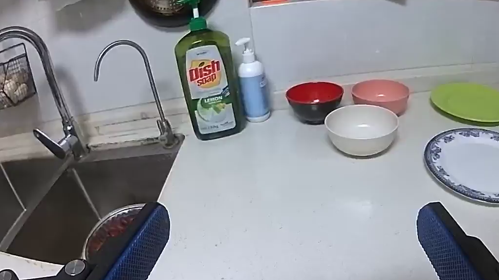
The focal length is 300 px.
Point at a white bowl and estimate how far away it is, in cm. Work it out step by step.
Pixel: (360, 129)
Edges: (327, 130), (396, 130)
Size in pixels = 396 - 327 = 69 px
Actual size ~ 12.4 cm
Distance from the camera = focal length * actual size / size in pixels = 300 * 12.4 / 69 = 53.9 cm
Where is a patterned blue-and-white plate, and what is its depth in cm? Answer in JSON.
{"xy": [488, 167], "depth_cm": 41.8}
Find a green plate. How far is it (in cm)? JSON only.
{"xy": [466, 101], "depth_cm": 64.0}
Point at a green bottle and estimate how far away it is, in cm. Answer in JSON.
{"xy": [205, 63], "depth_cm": 53.9}
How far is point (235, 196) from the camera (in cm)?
43.8
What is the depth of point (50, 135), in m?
0.67
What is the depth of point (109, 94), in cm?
66.1
